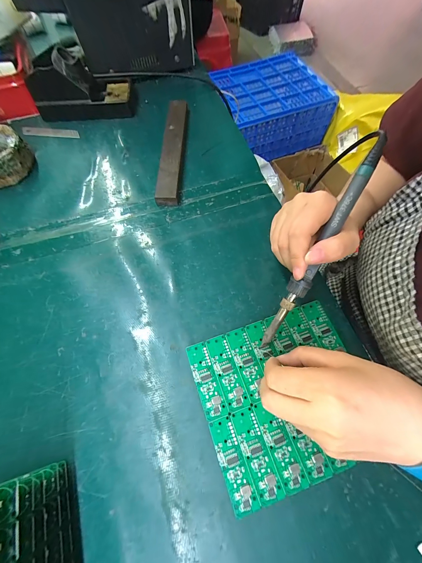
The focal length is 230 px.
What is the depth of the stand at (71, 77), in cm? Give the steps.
Edge pixels: (26, 84), (132, 84)
Physical size: about 17.1 cm
Size in pixels = 132 - 26 = 106 px
Depth = focal length * physical size / size in pixels = 230 * 17.1 / 106 = 37.1 cm
